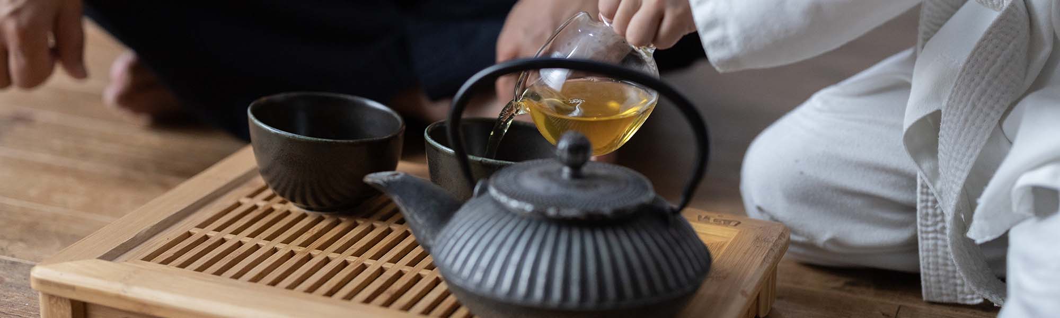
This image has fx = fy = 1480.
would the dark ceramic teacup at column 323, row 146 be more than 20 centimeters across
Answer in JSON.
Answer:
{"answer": false}
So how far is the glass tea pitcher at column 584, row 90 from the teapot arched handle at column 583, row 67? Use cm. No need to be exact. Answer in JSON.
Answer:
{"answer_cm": 13}
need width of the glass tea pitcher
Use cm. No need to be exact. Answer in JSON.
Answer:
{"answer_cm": 8}
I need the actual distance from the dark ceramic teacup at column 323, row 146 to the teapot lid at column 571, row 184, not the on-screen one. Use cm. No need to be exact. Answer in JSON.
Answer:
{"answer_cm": 20}
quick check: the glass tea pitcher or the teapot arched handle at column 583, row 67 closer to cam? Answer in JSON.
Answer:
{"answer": "teapot arched handle"}
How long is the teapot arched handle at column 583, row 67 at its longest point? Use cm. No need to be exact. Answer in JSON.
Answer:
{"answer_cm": 12}
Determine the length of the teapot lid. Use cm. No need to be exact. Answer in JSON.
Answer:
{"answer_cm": 8}
